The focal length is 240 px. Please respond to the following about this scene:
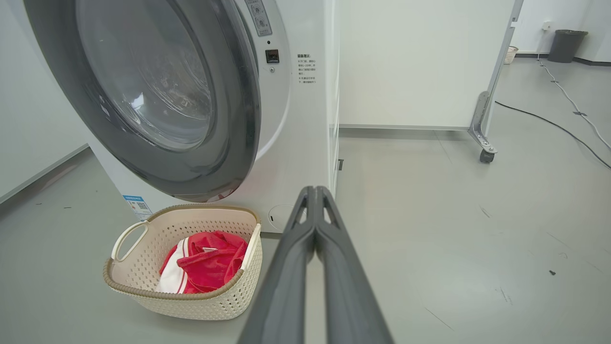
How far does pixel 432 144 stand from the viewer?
3.372 ft

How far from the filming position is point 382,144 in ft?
3.461

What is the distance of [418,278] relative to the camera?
1.724ft

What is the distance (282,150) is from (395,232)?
0.400 metres

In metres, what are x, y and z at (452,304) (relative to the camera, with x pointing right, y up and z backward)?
(0.306, -0.274, -0.474)

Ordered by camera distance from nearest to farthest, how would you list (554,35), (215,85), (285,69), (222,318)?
(215,85)
(285,69)
(222,318)
(554,35)

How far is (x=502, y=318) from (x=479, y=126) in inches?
30.63

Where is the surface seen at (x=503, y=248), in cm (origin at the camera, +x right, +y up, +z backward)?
(50.1, -19.3, -57.3)

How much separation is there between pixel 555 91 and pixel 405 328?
2.024 m

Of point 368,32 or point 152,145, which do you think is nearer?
point 152,145

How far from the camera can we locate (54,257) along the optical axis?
25.17 inches

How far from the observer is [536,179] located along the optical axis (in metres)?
0.782

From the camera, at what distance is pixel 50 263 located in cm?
62.1

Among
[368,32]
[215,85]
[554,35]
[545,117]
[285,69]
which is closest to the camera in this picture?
[215,85]

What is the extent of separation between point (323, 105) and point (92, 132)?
48.3 centimetres

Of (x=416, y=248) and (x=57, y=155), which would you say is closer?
(x=416, y=248)

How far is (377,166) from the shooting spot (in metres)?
0.908

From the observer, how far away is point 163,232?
1.845 ft

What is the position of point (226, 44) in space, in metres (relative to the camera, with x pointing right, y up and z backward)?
(-0.084, 0.137, -0.251)

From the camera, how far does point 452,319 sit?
1.472 feet

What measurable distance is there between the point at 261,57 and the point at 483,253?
670 millimetres

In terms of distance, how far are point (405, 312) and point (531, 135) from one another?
111.2 centimetres

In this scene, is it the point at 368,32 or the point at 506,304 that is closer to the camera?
the point at 506,304
